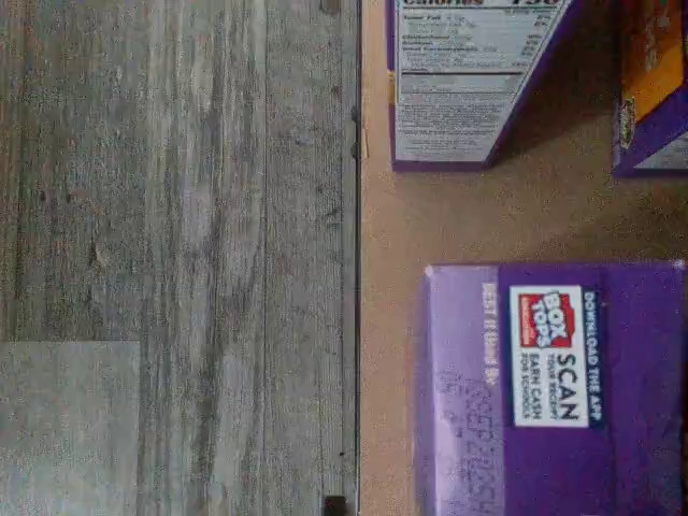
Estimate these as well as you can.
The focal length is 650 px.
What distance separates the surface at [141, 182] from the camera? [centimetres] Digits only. 40.6
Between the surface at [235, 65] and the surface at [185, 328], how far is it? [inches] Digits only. 6.6
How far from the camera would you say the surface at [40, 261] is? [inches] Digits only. 16.0
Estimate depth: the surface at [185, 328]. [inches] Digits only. 15.6
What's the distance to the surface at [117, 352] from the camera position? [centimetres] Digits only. 39.8
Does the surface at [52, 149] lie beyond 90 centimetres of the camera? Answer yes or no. No
